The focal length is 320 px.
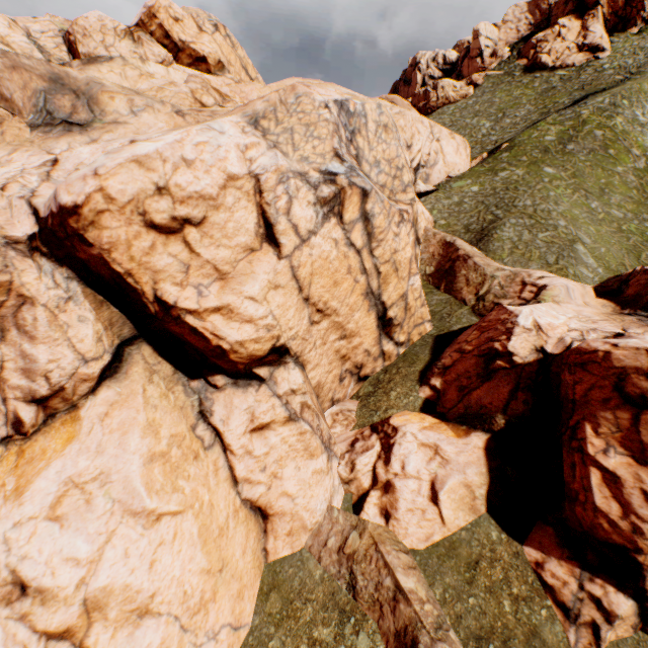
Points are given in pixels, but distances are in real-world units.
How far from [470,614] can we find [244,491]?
29.5ft

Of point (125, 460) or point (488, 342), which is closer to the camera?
point (125, 460)

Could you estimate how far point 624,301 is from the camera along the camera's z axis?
785 inches

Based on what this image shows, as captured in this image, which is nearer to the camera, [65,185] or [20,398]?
[65,185]

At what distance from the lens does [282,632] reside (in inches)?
438

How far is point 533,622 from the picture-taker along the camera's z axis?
10.3 m

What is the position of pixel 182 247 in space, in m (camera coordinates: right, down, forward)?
(-5.16, -2.79, 11.84)

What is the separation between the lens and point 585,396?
40.5ft

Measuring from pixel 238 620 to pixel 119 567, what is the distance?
457 cm

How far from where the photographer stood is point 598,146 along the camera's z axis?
111 ft

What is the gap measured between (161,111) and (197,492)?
19948 millimetres

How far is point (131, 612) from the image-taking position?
975 cm

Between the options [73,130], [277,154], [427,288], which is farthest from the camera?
[427,288]

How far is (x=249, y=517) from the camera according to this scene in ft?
43.6

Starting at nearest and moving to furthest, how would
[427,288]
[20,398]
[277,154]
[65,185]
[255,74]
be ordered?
[65,185]
[20,398]
[277,154]
[427,288]
[255,74]

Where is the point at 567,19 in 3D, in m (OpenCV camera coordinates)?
(44.53, -55.64, 59.25)

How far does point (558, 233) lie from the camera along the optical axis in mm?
25438

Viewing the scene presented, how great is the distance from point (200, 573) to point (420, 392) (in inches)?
512

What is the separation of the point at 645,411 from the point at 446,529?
822 centimetres

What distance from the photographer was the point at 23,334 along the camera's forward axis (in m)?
10.9

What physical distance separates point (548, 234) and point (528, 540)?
22.6 metres

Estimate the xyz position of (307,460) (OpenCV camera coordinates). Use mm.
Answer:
(-719, 5865, 13953)

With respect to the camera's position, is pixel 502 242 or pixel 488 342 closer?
pixel 488 342
